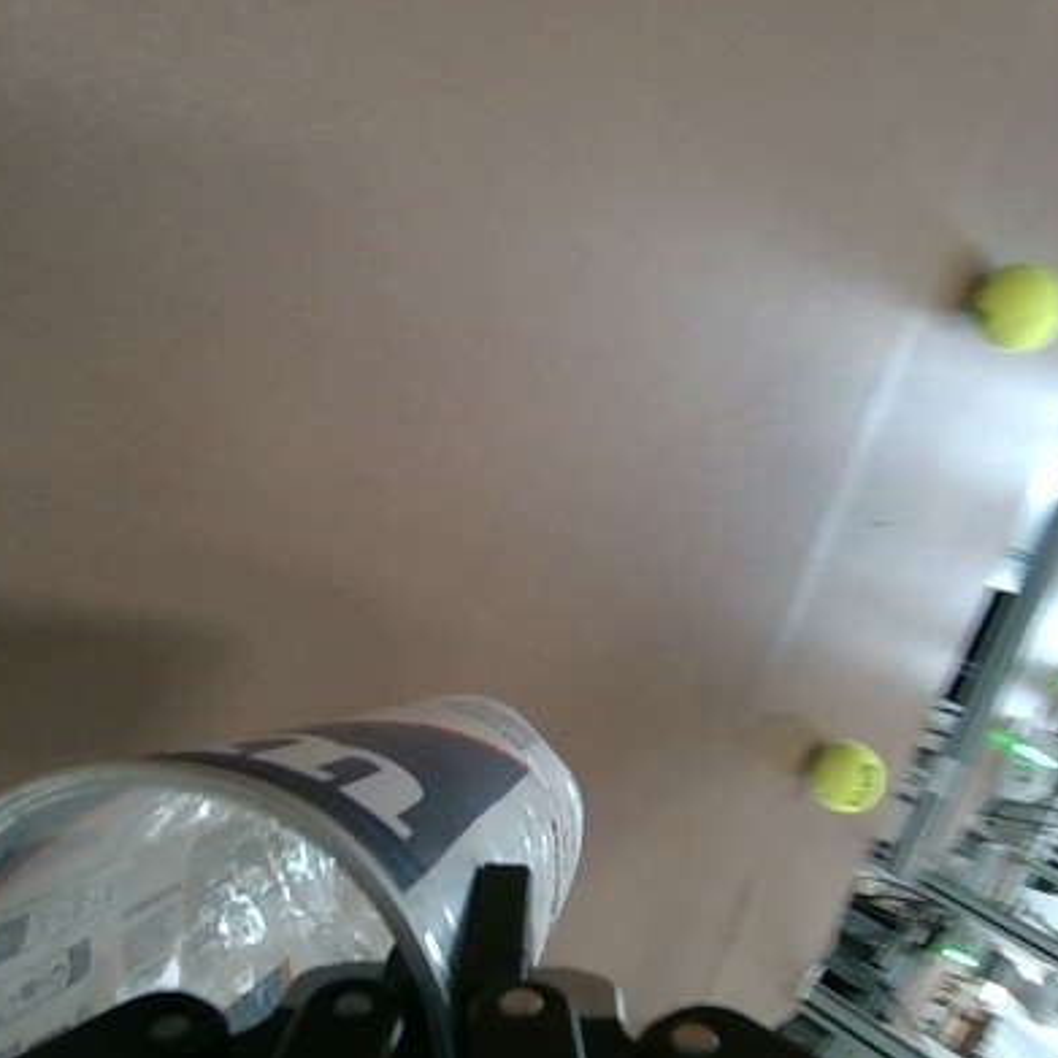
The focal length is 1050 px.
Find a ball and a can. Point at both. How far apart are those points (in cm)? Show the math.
Ball: at (848, 777), depth: about 101.2 cm
Can: at (212, 872), depth: about 21.9 cm
Offset across the image: about 39.5 cm
Depth offset = 101.2 - 21.9 = 79.3 cm
Straight-line distance = sqrt(offset across the image^2 + depth offset^2) = sqrt(39.5^2 + 79.3^2) = 88.6 cm
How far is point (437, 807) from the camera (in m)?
0.17
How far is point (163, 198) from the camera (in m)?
0.26
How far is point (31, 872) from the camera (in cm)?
17.8
